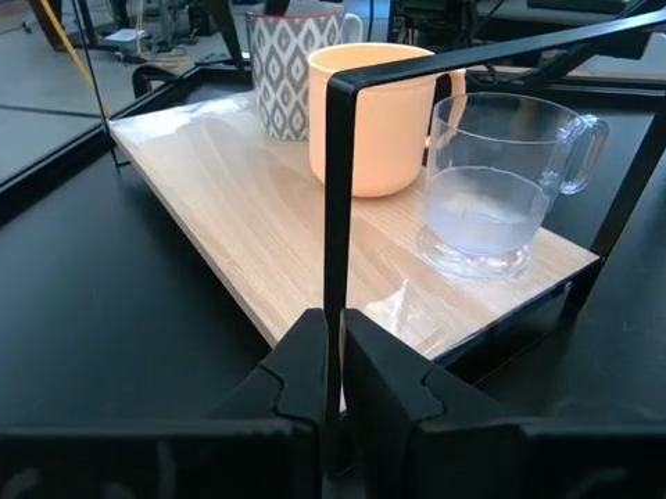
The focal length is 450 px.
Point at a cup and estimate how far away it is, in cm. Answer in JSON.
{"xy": [512, 157], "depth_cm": 21.1}
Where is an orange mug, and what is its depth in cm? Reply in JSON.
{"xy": [394, 104], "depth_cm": 27.8}
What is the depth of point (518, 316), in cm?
25.8
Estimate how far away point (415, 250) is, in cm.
28.7
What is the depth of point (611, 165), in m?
0.47
